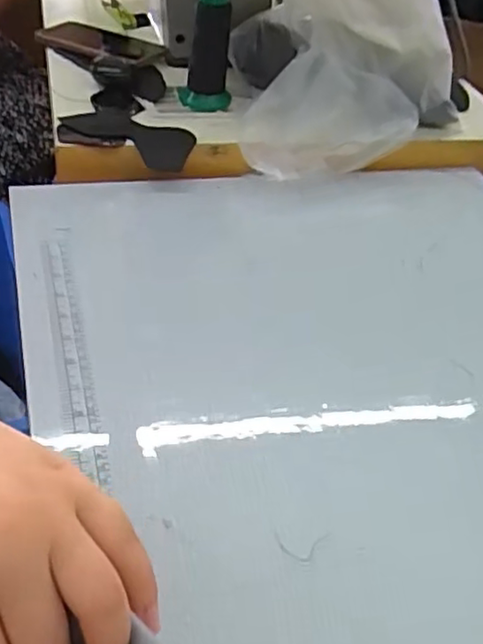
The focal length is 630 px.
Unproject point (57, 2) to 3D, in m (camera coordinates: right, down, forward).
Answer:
(-0.287, -0.495, 0.971)

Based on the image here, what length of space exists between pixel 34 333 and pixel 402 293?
0.393 metres

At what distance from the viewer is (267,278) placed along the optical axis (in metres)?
0.693

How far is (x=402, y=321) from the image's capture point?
713mm

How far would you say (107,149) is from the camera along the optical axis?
2.129 feet

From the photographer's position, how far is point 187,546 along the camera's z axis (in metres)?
0.375

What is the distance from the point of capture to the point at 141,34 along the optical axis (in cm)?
87.7

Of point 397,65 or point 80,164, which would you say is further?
point 397,65

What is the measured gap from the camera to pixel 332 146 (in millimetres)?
695

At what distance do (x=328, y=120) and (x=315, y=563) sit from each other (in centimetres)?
50.1

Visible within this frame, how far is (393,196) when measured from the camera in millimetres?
694

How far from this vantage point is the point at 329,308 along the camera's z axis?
71.4 cm

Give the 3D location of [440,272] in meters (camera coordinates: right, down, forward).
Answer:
(0.205, -0.050, 0.686)

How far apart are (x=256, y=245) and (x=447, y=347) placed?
0.237m

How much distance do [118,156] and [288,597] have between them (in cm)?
46.6

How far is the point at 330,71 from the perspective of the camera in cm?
71.5

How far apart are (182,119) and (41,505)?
0.568m

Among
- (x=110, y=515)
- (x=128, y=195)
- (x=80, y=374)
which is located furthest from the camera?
(x=128, y=195)

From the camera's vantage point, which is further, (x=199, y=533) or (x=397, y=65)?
(x=397, y=65)

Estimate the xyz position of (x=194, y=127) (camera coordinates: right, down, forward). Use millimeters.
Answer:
(-53, -211, 694)

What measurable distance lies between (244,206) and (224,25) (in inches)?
8.20

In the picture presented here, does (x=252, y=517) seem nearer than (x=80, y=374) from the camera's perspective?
Yes

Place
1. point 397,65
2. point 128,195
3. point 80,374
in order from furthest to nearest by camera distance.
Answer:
1. point 397,65
2. point 128,195
3. point 80,374
